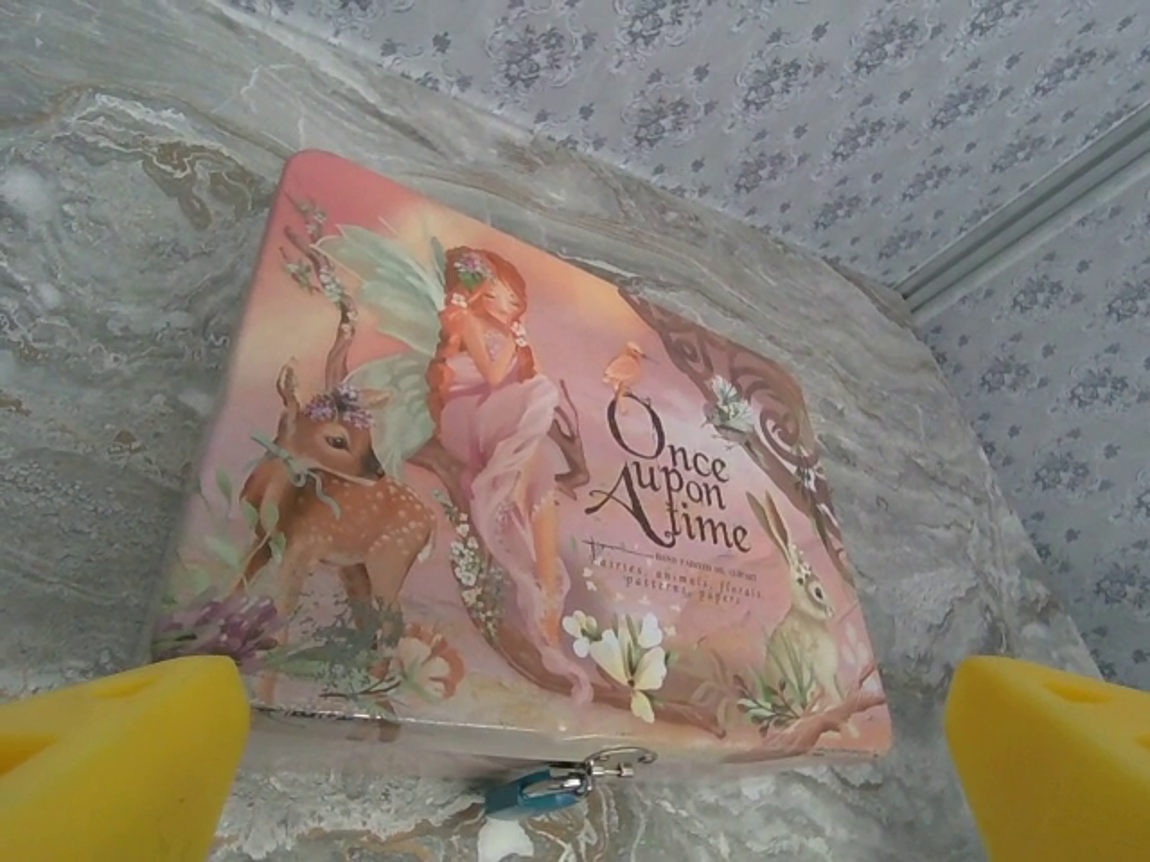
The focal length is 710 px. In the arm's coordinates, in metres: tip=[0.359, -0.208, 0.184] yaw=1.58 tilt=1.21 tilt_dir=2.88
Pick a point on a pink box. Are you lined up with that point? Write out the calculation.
Pink box: at (521, 467)
Where the gripper would land if lowered straight down: (257, 852)
Gap right in the image ≈ 0.029 m
Gap up in the image ≈ 0.096 m
Image right, in the arm's axes = (cos(yaw), sin(yaw)) = (cos(1.58), sin(1.58)) = (-0.009, 1.000)
Image up, in the arm's axes = (-sin(yaw), cos(yaw)) = (-1.000, -0.009)
Move = gap right × image right + gap up × image up = 0.029 × (-0.009, 1.000) + 0.096 × (-1.000, -0.009) = (-0.096, 0.028) m
Goal = tip + move = (0.359, -0.208) + (-0.096, 0.028) = (0.263, -0.180) m
Length of the move = √((-0.096)² + 0.028²) = 0.100 m
Lined up (within 0.02 m)? 0.100 ≥ 0.02, so no
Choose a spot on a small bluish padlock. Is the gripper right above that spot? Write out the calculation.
Small bluish padlock: at (530, 787)
Where the gripper would land if lowered straight down: (257, 852)
Gap right in the image ≈ 0.065 m
Gap up in the image ≈ 0.018 m
Image right, in the arm's axes = (cos(yaw), sin(yaw)) = (cos(1.58), sin(1.58)) = (-0.009, 1.000)
Image up, in the arm's axes = (-sin(yaw), cos(yaw)) = (-1.000, -0.009)
Move = gap right × image right + gap up × image up = 0.065 × (-0.009, 1.000) + 0.018 × (-1.000, -0.009) = (-0.019, 0.065) m
Goal = tip + move = (0.359, -0.208) + (-0.019, 0.065) = (0.340, -0.143) m
Length of the move = √((-0.019)² + 0.065²) = 0.068 m
Lined up (within 0.02 m)? 0.068 ≥ 0.02, so no
